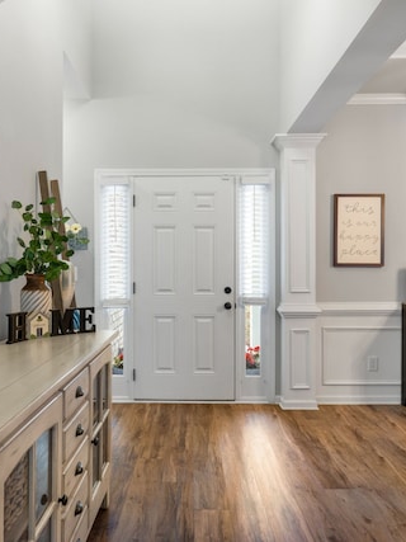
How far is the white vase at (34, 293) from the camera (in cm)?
220.9
